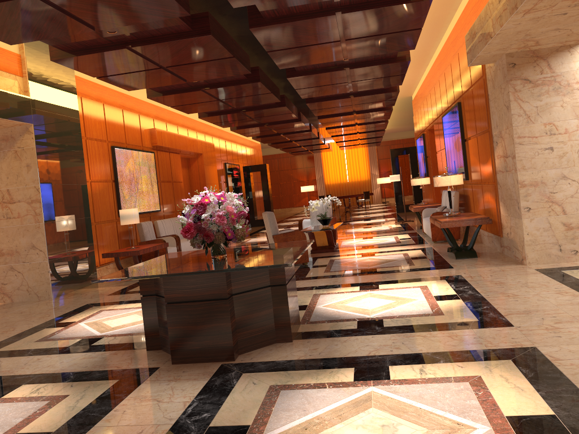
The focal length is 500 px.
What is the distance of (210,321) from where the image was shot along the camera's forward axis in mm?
3926

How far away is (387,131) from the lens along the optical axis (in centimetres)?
2934

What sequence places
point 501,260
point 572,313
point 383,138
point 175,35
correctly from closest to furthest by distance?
point 572,313, point 175,35, point 501,260, point 383,138

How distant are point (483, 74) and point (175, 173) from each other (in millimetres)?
8591

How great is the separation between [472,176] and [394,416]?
6.95 meters

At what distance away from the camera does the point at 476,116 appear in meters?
8.14

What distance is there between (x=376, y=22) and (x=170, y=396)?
16.4 feet

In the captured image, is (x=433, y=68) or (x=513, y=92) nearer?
(x=513, y=92)

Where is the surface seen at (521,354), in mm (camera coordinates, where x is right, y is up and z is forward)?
(1578, -1072, 3406)

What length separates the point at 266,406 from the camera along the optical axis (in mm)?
3019

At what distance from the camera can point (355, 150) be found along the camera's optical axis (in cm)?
3103

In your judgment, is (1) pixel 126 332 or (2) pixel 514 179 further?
(2) pixel 514 179

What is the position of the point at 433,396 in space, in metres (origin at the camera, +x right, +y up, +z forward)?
(0.83, -1.16, 2.90)

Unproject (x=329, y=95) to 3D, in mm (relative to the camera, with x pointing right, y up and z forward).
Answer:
(920, 2337, 11566)

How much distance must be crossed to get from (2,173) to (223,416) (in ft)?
21.8

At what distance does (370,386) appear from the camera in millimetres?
3149

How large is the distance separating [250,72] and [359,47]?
188cm

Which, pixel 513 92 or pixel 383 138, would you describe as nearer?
pixel 513 92

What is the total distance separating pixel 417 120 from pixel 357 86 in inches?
268

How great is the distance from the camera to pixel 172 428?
2.86 meters

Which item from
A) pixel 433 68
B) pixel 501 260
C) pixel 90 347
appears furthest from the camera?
pixel 433 68

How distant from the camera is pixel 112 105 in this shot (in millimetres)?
10482

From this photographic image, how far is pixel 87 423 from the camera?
3042 millimetres
